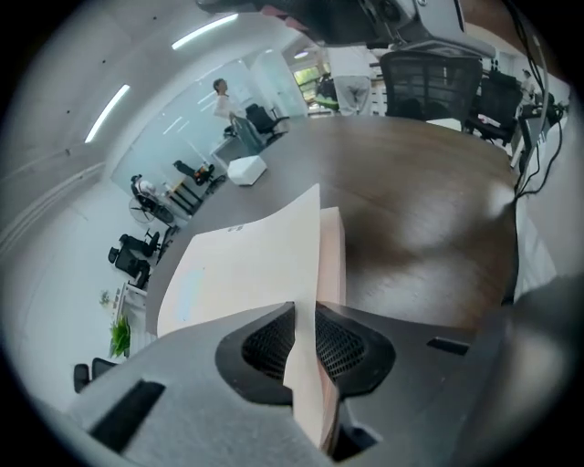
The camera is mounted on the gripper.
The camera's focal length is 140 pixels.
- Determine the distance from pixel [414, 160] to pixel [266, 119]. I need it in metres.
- approximately 3.81 meters
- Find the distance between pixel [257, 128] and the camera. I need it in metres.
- approximately 2.75 meters
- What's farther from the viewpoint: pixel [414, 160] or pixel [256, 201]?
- pixel [256, 201]
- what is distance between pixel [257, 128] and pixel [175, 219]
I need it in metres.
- approximately 2.77 meters
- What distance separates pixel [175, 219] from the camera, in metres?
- approximately 2.33 meters
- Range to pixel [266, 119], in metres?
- approximately 2.78 meters
